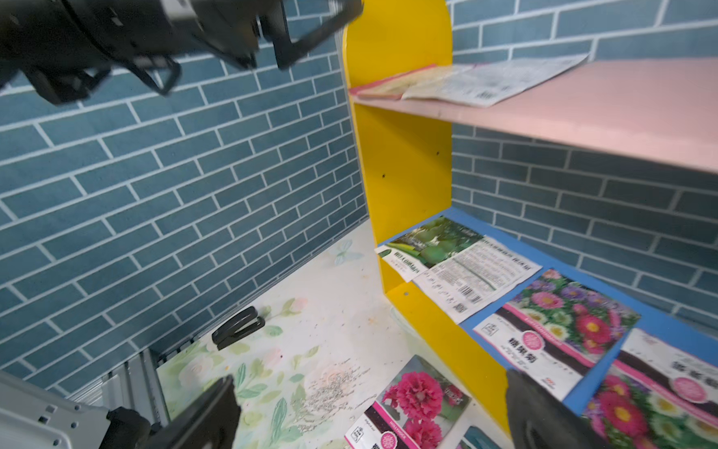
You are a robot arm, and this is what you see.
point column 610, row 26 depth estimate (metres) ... 0.409
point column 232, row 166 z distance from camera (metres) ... 0.661
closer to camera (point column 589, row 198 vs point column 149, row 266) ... point column 589, row 198
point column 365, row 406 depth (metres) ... 0.453
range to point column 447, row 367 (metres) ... 0.479
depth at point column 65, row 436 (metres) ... 0.301
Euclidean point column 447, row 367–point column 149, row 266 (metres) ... 0.644
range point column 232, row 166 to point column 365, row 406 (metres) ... 0.556
